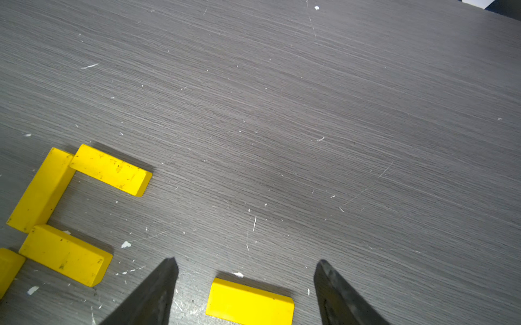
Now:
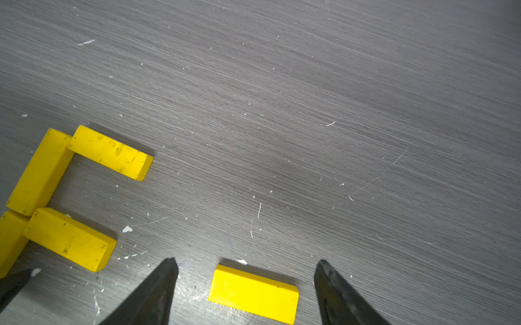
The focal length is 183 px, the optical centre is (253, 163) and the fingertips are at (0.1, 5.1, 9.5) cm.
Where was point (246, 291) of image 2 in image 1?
[243, 304]
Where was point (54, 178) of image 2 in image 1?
[55, 195]
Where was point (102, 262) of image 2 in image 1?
[98, 276]
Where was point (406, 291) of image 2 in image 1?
[397, 300]
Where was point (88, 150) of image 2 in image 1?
[89, 168]
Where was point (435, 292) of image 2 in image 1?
[425, 300]
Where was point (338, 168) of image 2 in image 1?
[329, 180]
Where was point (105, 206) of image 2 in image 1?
[104, 222]
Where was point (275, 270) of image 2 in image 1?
[271, 282]
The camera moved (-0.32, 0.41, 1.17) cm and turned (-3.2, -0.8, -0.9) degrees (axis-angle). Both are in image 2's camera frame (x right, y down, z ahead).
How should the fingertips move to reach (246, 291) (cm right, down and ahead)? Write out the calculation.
Match in image 1: (243, 304)
Lens distortion: small
Corrected for the turn = (243, 304) rotated by (3.2, 0.8, 0.9) degrees = (244, 288)
Parallax in y = 288 - 291 = -3 px, too small to triangulate
Depth by eye ~ 18.4 cm
Right of the camera ~ -0.7 cm
Down from the camera ~ 12.1 cm
Offset = (right, down, depth) - fingertips = (-0.7, 12.1, 18.4) - (0.1, 5.1, 9.5) = (-0.8, 7.0, 8.9) cm
Between the fingers? no
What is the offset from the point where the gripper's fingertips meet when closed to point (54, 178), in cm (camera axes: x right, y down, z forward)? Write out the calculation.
Match in image 1: (55, 195)
Lens distortion: small
Corrected for the turn = (55, 195) rotated by (3.2, 0.8, 0.9) degrees = (62, 181)
Parallax in x = 62 - 54 = 8 px, too small to triangulate
Depth by eye ~ 21.1 cm
Right of the camera ~ -23.1 cm
Down from the camera ~ 1.6 cm
Offset = (right, down, depth) - fingertips = (-23.1, 1.6, 21.1) - (0.1, 5.1, 9.5) = (-23.2, -3.5, 11.6) cm
Between the fingers? no
